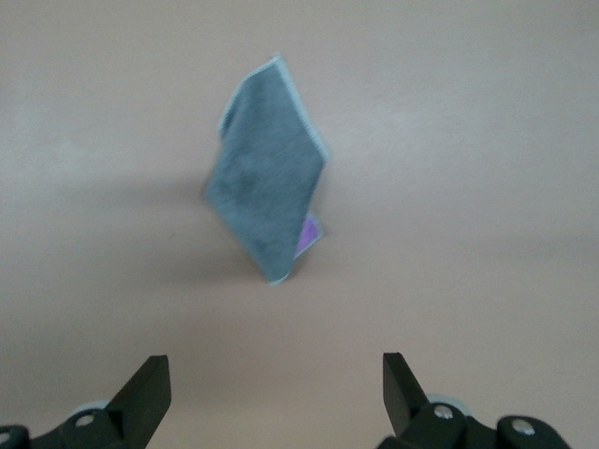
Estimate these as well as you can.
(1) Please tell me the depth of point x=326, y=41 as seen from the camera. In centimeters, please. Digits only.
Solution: 41.2
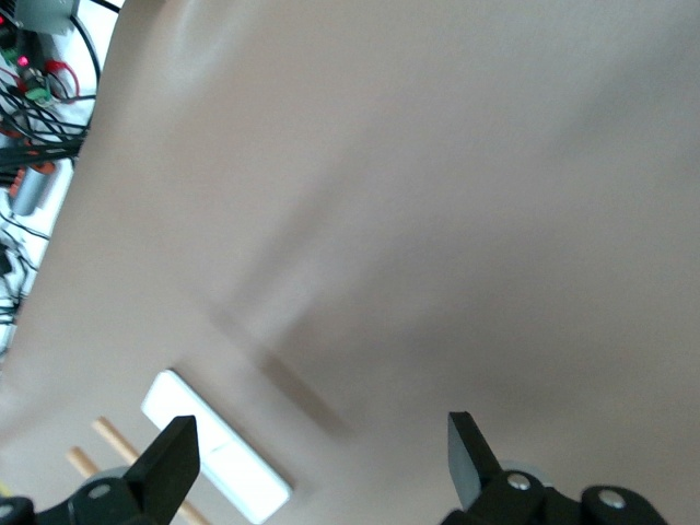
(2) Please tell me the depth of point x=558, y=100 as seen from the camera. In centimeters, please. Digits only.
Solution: 30.5
